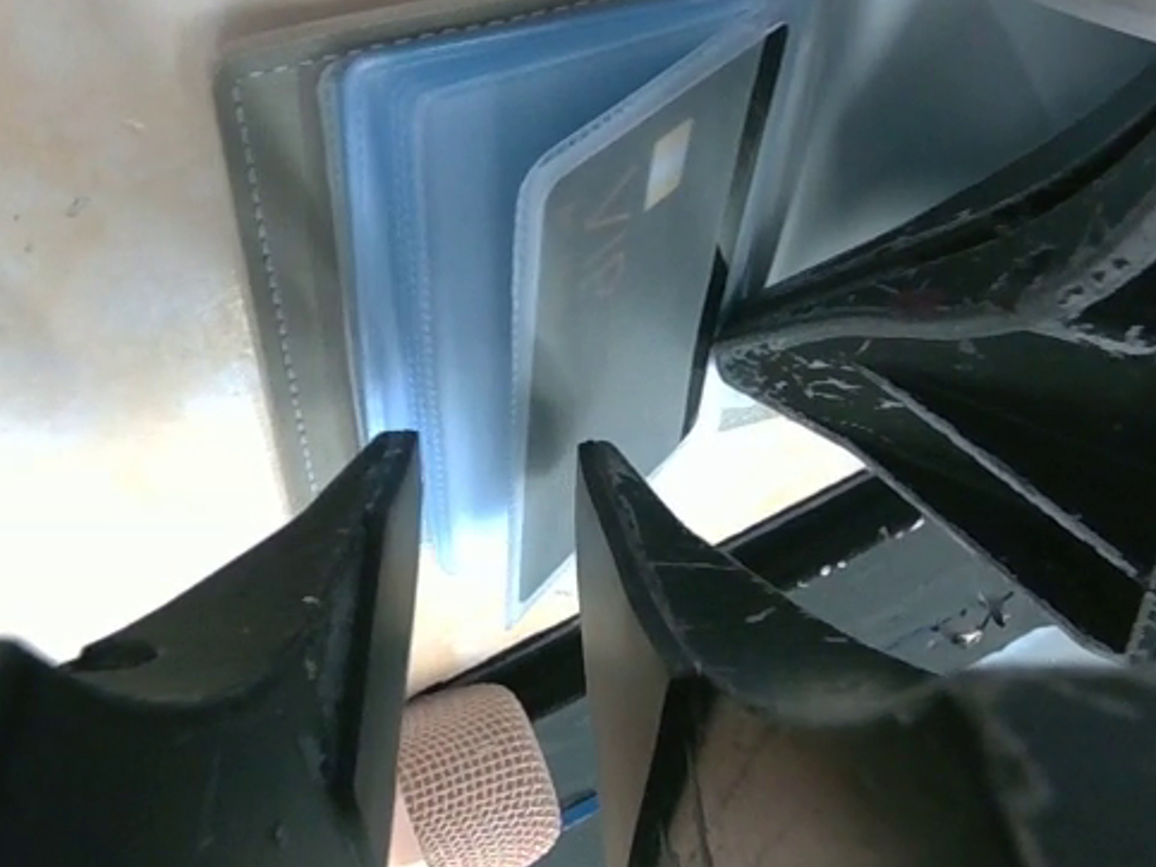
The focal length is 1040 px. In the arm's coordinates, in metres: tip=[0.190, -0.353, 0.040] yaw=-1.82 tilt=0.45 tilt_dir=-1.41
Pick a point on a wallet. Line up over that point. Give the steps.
Wallet: at (546, 159)
Where the gripper would land: (458, 413)
Error right in the image ≈ 0.009 m
Error up in the image ≈ 0.046 m
Image right, in the arm's axes = (cos(yaw), sin(yaw)) = (cos(-1.82), sin(-1.82)) = (-0.247, -0.969)
Image up, in the arm's axes = (-sin(yaw), cos(yaw)) = (0.969, -0.247)
Move = error right × image right + error up × image up = 0.009 × (-0.247, -0.969) + 0.046 × (0.969, -0.247) = (0.042, -0.020) m
New position = tip + move = (0.190, -0.353) + (0.042, -0.020) = (0.232, -0.373) m
Distance to move = √(0.042² + (-0.020)²) = 0.047 m
Lined up already (within 0.02 m)? 0.047 ≥ 0.02, so no
